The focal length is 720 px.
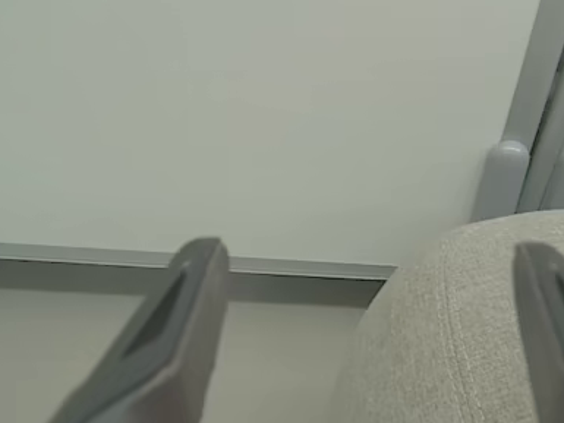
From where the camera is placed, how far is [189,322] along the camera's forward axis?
0.306ft

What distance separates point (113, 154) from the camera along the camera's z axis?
25.77 inches

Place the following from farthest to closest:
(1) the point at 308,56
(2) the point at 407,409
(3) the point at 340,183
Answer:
(3) the point at 340,183 → (1) the point at 308,56 → (2) the point at 407,409

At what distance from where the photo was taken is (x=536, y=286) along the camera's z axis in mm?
96

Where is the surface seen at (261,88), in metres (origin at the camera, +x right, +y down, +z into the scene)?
(-0.016, -0.104, 0.610)

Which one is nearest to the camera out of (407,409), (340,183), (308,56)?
(407,409)

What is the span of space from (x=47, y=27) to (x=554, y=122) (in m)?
0.436

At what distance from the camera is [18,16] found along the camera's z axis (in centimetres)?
57.8

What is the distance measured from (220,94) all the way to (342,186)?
0.143m

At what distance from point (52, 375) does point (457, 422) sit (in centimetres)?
50.0

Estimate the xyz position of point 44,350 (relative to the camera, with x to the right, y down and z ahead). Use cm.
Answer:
(-22.7, 13.5, 71.5)

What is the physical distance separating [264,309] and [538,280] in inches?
27.12

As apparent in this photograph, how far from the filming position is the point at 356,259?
0.723m

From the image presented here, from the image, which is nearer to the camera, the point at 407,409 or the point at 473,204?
the point at 407,409

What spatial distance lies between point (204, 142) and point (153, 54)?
3.58 inches

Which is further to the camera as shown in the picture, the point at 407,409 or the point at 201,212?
the point at 201,212

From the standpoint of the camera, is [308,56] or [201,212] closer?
[308,56]

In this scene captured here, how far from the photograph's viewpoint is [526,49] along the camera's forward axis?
1.915 feet

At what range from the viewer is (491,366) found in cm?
29.4

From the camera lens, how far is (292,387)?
694mm

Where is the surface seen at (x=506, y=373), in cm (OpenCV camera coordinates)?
(9.2, 6.7, 28.8)

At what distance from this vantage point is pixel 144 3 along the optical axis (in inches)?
22.40

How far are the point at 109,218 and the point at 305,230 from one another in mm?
187
